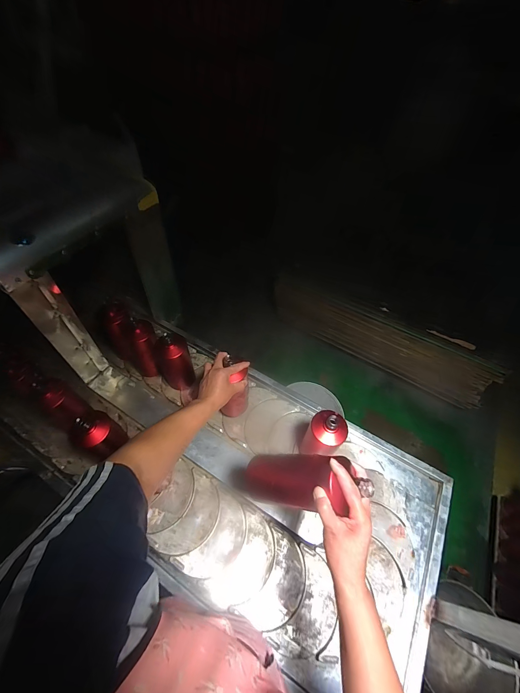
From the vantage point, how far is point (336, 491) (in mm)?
396

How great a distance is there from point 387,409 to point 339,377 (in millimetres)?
317

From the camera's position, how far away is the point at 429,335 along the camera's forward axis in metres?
1.401

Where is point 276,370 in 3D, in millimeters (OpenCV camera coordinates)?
(109, 152, 1790)

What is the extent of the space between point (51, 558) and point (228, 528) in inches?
20.32

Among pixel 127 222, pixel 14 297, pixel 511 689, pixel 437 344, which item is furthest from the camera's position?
pixel 437 344

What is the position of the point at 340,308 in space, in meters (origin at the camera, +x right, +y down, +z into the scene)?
(0.480, -0.228, 1.655)

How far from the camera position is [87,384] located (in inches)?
32.32

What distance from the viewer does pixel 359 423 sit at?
1.591 meters

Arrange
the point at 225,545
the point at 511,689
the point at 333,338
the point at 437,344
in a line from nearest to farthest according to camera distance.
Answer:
the point at 225,545, the point at 511,689, the point at 437,344, the point at 333,338

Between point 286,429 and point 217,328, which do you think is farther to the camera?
point 217,328

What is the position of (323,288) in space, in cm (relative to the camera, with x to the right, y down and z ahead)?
(38.0, -35.0, 167.0)

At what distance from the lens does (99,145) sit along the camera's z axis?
96.8 cm

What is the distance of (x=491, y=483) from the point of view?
1.407 metres

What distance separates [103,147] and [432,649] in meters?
2.106

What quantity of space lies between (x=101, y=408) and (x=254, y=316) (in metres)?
1.154

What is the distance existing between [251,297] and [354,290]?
0.625 m

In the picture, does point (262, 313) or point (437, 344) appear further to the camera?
point (262, 313)

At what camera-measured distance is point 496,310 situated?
56.14 inches

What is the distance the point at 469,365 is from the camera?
52.45 inches

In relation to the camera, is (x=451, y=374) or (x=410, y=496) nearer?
(x=410, y=496)

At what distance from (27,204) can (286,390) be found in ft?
2.539

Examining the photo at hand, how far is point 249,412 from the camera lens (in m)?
0.803
